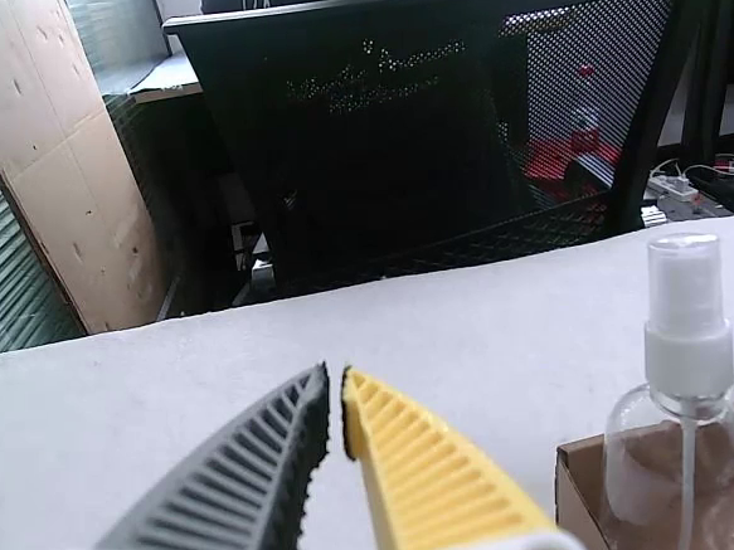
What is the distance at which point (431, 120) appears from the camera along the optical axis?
0.528 meters

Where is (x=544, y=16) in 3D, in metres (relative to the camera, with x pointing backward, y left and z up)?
(-0.465, -0.145, 0.211)

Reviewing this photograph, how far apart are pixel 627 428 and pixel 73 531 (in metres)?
0.263

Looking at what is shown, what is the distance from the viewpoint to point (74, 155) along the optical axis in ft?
3.142

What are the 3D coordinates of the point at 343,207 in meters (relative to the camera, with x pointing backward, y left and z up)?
(-0.591, 0.025, 0.071)

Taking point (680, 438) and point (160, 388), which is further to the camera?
point (160, 388)

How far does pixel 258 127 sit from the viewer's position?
51.8 centimetres

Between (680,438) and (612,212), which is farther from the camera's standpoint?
(612,212)

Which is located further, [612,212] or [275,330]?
[612,212]

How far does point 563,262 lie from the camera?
0.428 meters

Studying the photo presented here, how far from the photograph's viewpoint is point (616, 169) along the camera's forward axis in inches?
23.29

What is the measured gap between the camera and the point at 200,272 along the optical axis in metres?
1.427

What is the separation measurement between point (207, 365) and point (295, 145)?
24.3 cm

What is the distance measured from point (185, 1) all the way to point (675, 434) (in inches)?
64.43

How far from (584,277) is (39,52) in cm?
91.5

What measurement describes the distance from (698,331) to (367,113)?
1.338ft

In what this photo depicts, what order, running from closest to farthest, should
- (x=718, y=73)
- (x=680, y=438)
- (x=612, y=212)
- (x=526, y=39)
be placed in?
(x=680, y=438) → (x=526, y=39) → (x=612, y=212) → (x=718, y=73)

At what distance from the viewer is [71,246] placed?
90.0 centimetres

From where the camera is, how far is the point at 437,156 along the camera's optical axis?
0.559 metres

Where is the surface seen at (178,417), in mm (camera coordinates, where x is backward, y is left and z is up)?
(-342, 113, -85)

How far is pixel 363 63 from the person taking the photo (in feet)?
1.572

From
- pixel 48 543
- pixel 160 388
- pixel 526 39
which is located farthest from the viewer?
pixel 526 39

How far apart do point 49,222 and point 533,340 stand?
30.49 inches
